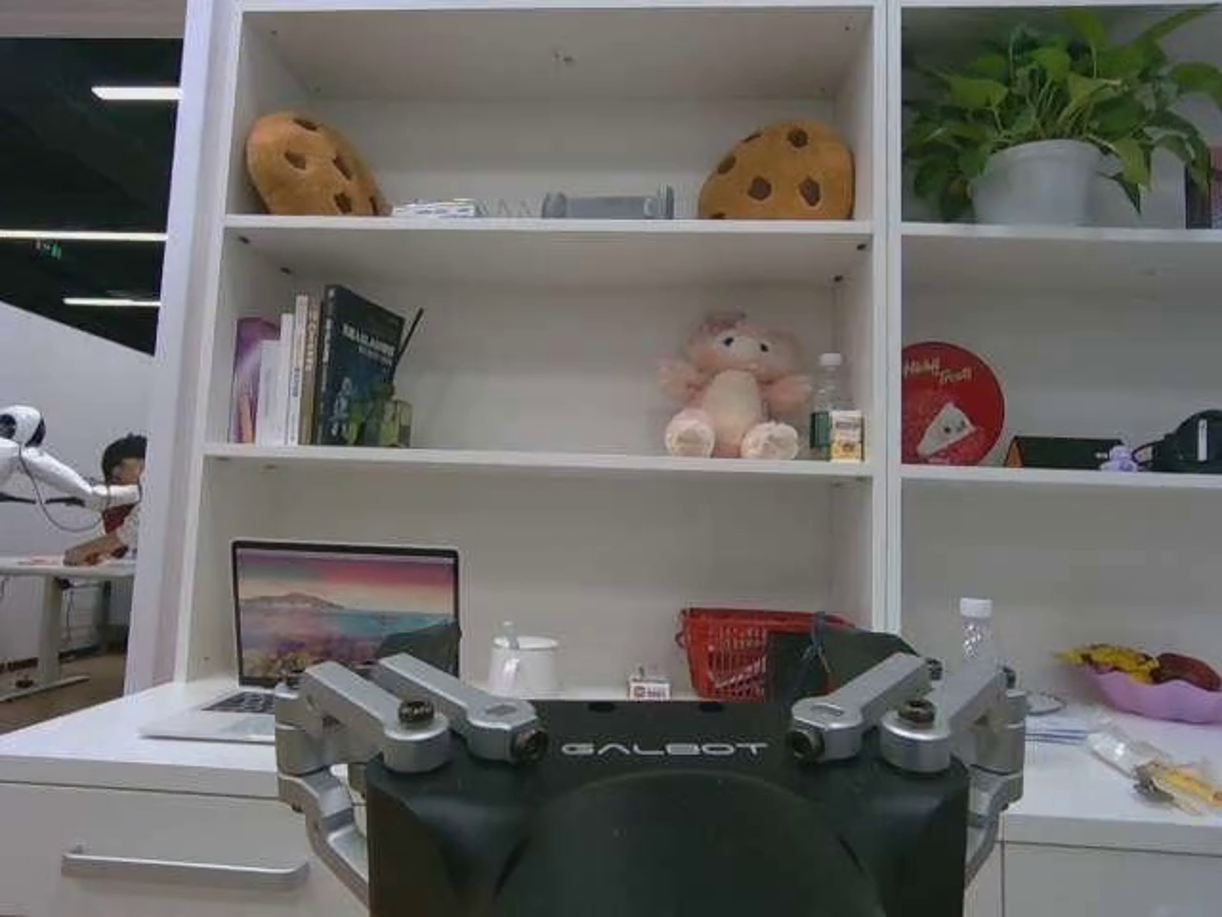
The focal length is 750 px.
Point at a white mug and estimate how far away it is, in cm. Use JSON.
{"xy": [520, 669], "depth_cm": 90.8}
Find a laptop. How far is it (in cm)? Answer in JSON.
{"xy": [350, 606], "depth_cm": 96.8}
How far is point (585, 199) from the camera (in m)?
1.151
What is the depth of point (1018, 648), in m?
1.223
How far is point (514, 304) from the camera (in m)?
1.324
